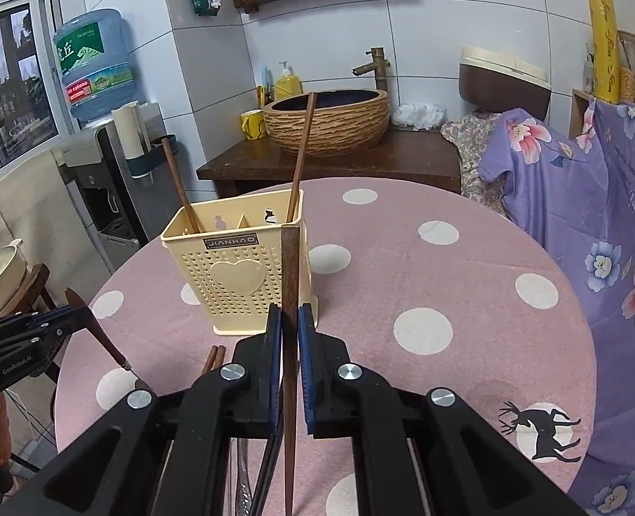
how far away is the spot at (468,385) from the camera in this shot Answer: Around 26.5 cm.
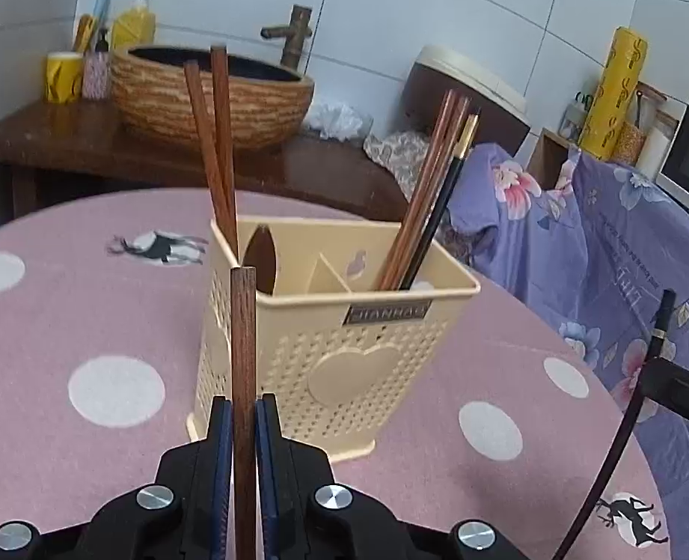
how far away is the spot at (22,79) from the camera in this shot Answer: Around 68.4 cm.
